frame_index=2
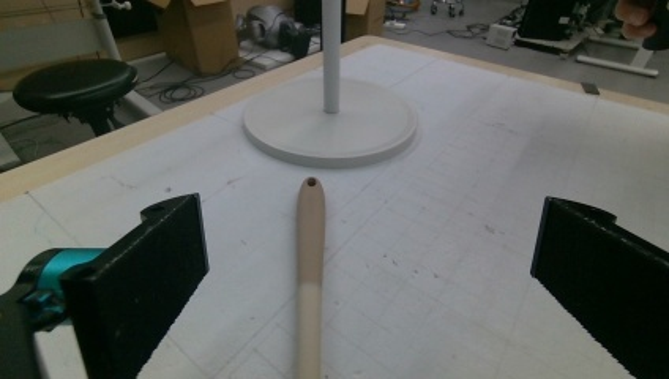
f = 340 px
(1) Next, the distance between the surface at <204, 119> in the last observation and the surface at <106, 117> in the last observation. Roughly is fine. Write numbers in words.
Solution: eighty-two centimetres
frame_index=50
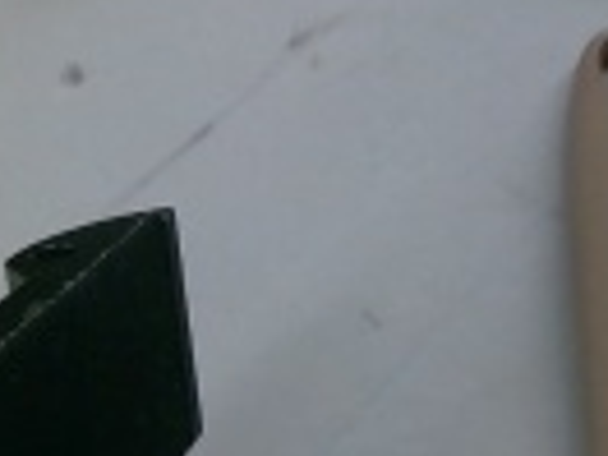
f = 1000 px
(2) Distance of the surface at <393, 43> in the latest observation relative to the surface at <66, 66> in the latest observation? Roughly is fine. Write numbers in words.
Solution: eight centimetres
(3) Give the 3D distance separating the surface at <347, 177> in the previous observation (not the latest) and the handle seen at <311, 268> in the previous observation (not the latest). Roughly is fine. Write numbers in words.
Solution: thirteen centimetres
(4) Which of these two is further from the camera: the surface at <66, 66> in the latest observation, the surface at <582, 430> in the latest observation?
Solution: the surface at <66, 66> in the latest observation
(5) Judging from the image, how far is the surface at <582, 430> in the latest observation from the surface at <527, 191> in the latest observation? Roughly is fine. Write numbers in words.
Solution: six centimetres
